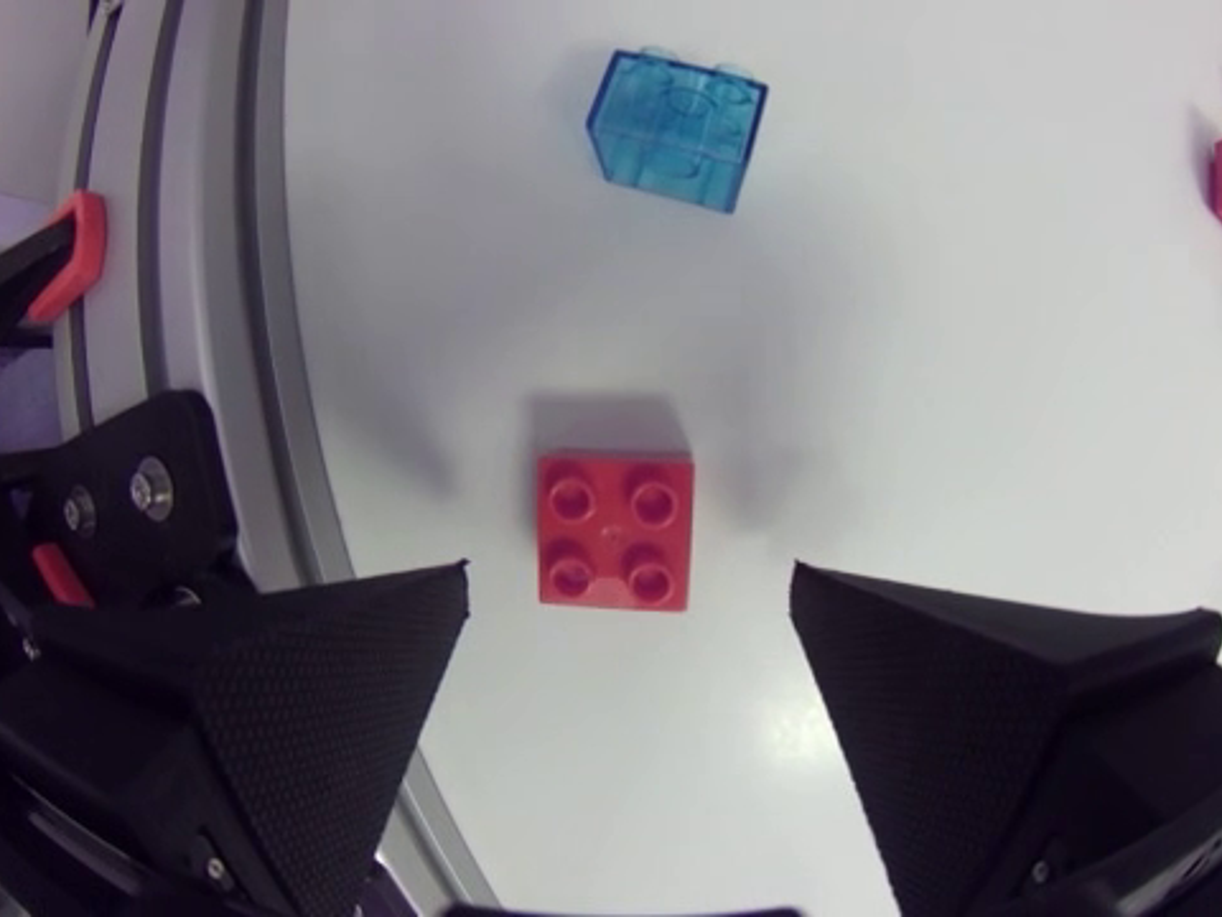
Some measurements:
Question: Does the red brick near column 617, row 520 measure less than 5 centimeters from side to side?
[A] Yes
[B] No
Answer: [A] Yes

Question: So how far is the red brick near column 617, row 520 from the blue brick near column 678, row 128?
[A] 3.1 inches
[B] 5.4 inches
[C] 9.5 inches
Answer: [A] 3.1 inches

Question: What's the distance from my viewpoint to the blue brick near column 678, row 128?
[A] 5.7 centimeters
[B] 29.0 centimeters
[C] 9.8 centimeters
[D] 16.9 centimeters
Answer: [C] 9.8 centimeters

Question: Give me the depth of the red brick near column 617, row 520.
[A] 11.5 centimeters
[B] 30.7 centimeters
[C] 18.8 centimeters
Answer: [A] 11.5 centimeters

